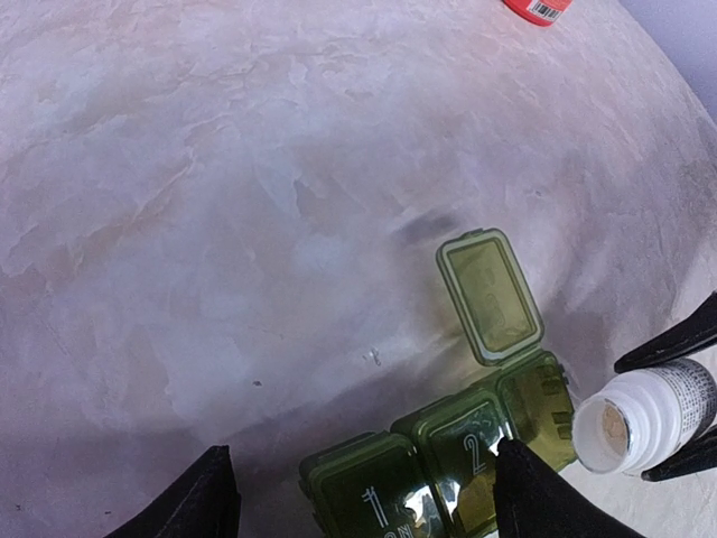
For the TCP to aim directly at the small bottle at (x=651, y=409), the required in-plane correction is 8.0 cm to the right and 1.5 cm up.
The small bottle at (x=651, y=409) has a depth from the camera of 8.5 cm.
